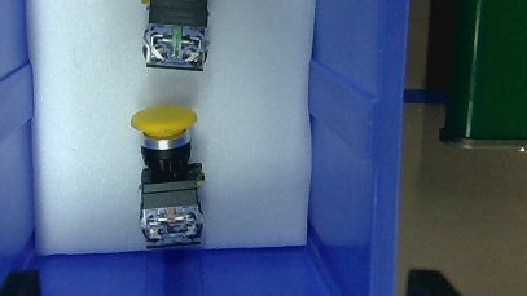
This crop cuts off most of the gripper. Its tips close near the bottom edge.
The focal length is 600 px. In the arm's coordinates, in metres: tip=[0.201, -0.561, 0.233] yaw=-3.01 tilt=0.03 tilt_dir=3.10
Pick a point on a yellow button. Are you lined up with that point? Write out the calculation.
Yellow button: at (159, 122)
Going straight down, the gripper lands at: (196, 120)
Error right in the picture ≈ -0.022 m
Error up in the picture ≈ 0.004 m
Picture right, in the arm's axes = (cos(yaw), sin(yaw)) = (cos(-3.01), sin(-3.01)) = (-0.991, -0.131)
Picture up, in the arm's axes = (-sin(yaw), cos(yaw)) = (0.131, -0.991)
Move = error right · picture right + error up · picture up = -0.022 · (-0.991, -0.131) + 0.004 · (0.131, -0.991) = (0.022, -0.001) m
Target = tip + move = (0.201, -0.561) + (0.022, -0.001) = (0.223, -0.562) m
Distance to move = √(0.022² + (-0.001)²) = 0.022 m
Lined up (within 0.02 m)? 0.022 ≥ 0.02, so no
